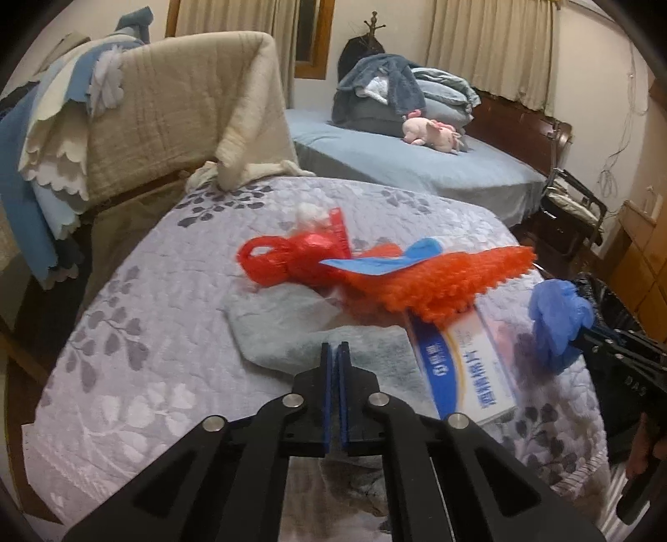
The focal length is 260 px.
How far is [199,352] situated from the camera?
0.563ft

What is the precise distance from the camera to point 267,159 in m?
0.49

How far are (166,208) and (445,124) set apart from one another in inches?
67.05

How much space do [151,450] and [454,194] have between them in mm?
883

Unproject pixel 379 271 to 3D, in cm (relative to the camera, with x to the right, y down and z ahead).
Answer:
(2.8, -0.8, 15.2)

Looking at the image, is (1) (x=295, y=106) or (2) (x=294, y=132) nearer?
(2) (x=294, y=132)

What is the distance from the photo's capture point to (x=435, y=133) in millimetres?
1004

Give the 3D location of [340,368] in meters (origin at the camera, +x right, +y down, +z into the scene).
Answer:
(0.003, 0.035, 0.102)

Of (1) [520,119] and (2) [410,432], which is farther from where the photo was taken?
(1) [520,119]

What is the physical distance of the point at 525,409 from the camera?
0.500 feet

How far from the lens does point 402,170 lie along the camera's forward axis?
2.157ft

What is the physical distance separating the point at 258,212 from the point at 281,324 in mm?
203

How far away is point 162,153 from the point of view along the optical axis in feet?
1.10

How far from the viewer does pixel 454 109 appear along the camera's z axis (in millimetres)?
1047

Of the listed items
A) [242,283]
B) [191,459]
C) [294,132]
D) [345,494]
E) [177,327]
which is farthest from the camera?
[294,132]

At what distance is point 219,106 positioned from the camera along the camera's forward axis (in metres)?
0.35

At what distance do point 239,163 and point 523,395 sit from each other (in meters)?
0.45
